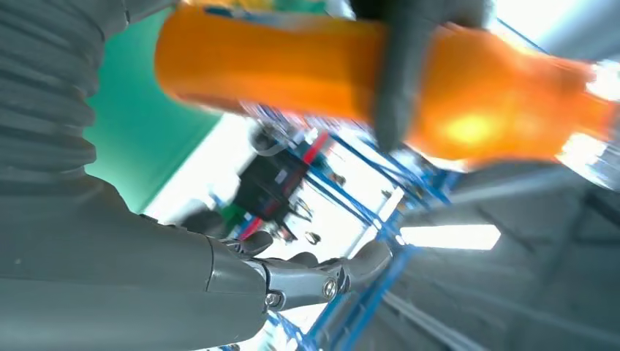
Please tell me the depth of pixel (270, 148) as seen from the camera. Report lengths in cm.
Approx. 121.2 cm.

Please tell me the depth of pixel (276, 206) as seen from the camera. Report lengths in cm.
Approx. 193.7 cm.

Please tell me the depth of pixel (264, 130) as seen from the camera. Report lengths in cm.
Approx. 121.7 cm.

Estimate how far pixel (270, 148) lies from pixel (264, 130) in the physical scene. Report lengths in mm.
Approx. 75 mm.

